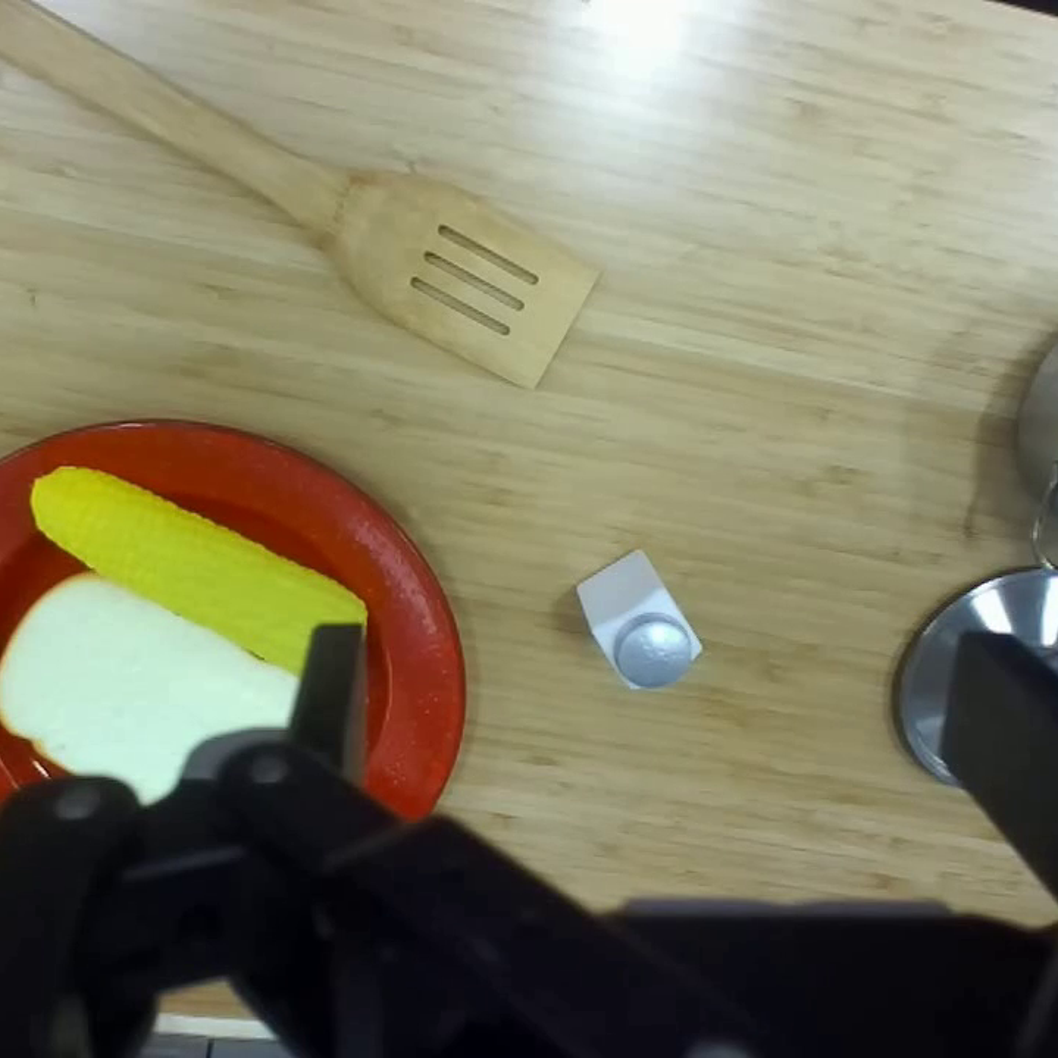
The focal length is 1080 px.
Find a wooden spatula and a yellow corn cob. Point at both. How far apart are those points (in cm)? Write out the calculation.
Wooden spatula: at (447, 266), depth: about 43.1 cm
Yellow corn cob: at (147, 545), depth: about 42.2 cm
Offset in the image plane: about 16.2 cm
Depth offset = 43.1 - 42.2 = 0.9 cm
Distance = sqrt(offset in the image plane^2 + depth offset^2) = sqrt(16.2^2 + 0.9^2) = 16.2 cm
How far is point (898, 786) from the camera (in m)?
0.550
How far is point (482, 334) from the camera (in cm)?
44.1
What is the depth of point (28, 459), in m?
0.430
